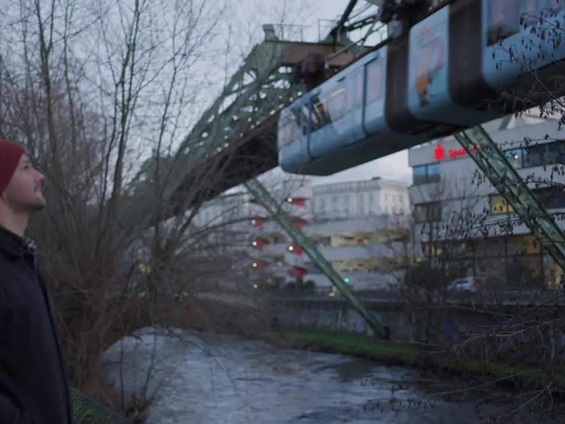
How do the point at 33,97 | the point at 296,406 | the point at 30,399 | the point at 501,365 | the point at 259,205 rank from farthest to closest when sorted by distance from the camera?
the point at 296,406
the point at 259,205
the point at 33,97
the point at 501,365
the point at 30,399

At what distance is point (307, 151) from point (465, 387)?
14.2 meters

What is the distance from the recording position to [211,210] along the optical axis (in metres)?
17.8

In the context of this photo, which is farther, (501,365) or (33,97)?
(33,97)

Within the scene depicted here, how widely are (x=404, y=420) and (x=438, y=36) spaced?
10851 mm

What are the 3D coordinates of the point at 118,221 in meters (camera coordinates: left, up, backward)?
(3.04, -0.17, -15.74)

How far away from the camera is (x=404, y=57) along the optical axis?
17945 mm

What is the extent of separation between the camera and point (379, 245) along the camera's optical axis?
65.2 m

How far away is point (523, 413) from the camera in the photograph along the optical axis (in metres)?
7.73

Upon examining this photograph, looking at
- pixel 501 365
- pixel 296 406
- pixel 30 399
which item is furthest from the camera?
pixel 296 406

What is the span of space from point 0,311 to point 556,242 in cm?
655

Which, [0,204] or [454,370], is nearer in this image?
[0,204]

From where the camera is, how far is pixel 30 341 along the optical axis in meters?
2.84

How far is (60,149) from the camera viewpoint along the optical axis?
15.8m

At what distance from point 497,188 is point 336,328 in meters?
40.9

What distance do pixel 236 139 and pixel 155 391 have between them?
5.33m

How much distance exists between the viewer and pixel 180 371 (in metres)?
27.3

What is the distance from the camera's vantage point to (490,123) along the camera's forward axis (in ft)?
188

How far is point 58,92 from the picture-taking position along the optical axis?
15.5m

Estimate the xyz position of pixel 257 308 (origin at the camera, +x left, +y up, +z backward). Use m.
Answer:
(0.53, -2.03, -18.01)

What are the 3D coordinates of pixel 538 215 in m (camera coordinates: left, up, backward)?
(-2.42, -0.03, -8.16)

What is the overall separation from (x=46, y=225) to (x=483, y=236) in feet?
32.4

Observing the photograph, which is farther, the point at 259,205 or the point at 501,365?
the point at 259,205
